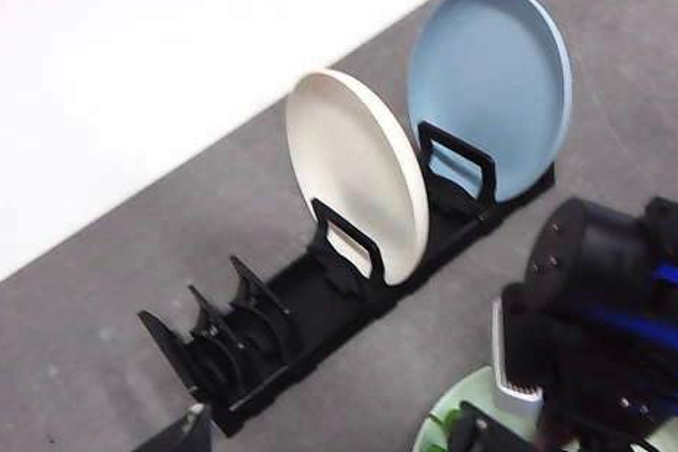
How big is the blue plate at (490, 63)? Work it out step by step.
Real size ≈ 14.3 cm
Edge pixels: (453, 133), (550, 17)
Size in the image = √((550 − 453)² + (133 − 17)²) = 151 px
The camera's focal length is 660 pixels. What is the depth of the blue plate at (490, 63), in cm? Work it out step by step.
Distance = focal length × real size / size in the image = 660 × 14.3 / 151 = 62.5 cm
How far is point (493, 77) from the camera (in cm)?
62.9
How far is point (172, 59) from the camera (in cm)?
81.5
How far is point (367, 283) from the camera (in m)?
0.626
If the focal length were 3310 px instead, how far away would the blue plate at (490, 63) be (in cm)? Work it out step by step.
Distance = focal length × real size / size in the image = 3310 × 14.3 / 151 = 313.5 cm
